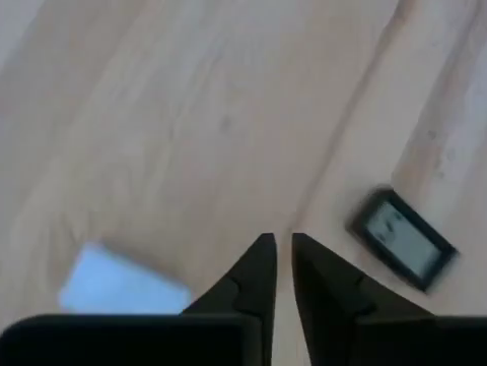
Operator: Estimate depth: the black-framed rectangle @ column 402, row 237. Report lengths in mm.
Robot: ~197 mm
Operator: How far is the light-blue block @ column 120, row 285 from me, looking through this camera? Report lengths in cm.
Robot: ~16.9 cm
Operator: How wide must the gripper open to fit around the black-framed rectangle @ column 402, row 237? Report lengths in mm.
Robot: ~34 mm
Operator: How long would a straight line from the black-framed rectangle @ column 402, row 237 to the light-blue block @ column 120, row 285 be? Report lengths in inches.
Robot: ~6.4 in
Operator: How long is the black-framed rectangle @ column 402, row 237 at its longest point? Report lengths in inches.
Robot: ~2.4 in
